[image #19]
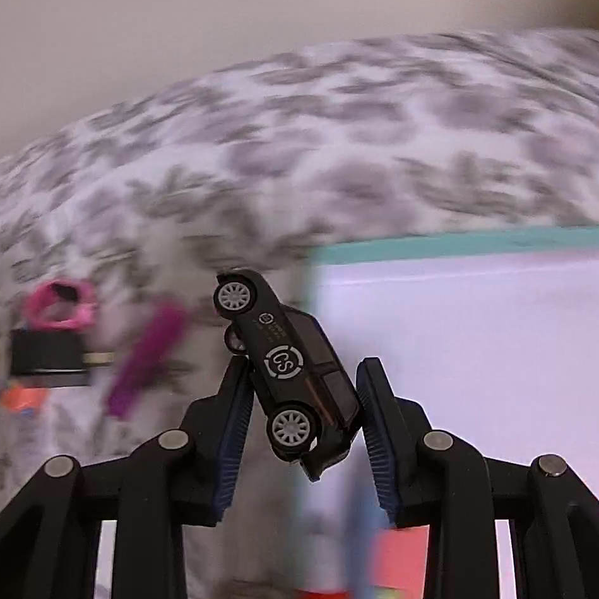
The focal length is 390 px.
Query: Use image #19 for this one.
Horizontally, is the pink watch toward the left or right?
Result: left
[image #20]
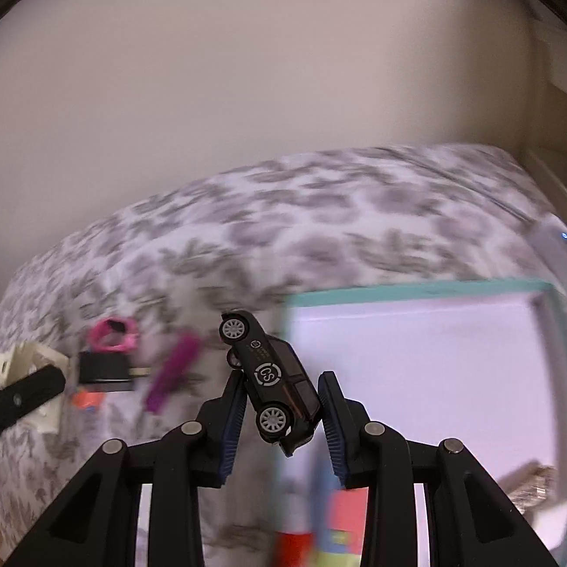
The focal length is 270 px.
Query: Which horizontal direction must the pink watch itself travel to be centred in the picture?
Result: right
